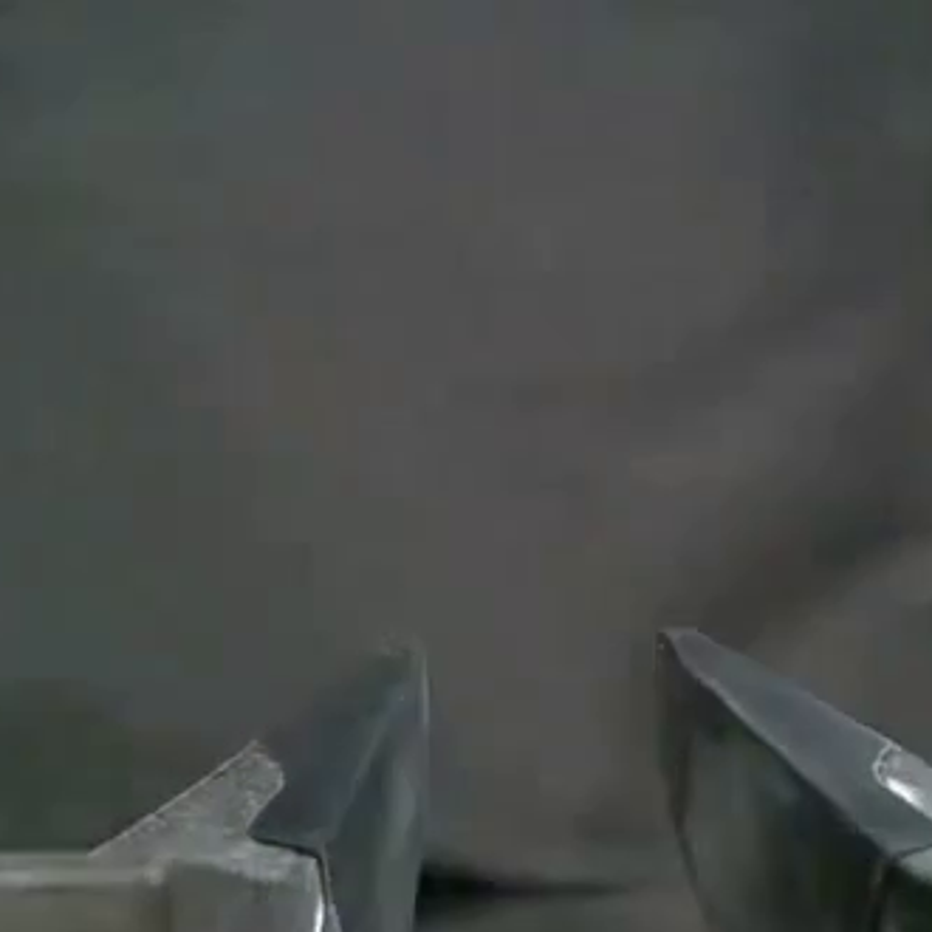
Prompt: For alignment with the black garment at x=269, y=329, what lateral step should the arm take? Report lengths in cm.
Response: 6.4 cm left

Prompt: How far does the arm still need to advance before the fingertips are even with the black garment? Report lengths in cm.
Response: roughly 16.6 cm

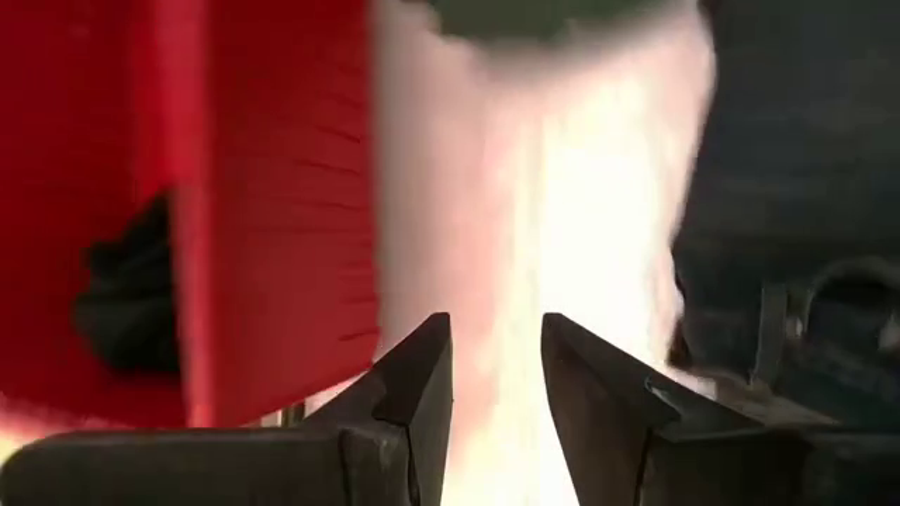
Prompt: For alignment with the black garment at x=127, y=302, what lateral step should the arm take? Report lengths in cm.
Response: 31.1 cm left

Prompt: How far does the arm still need to advance before the fingertips are even with the black garment at x=127, y=302? Report lengths in cm.
Response: roughly 27.7 cm

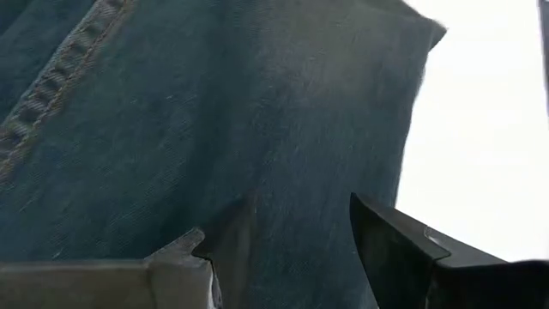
Prompt: For alignment with the garment at x=220, y=99, what lateral step should the arm take? Report lengths in cm.
Response: 4.0 cm left

Prompt: How far does the arm still need to advance before the fingertips are even with the garment at x=220, y=99? Report lengths in cm.
Response: roughly 5.2 cm

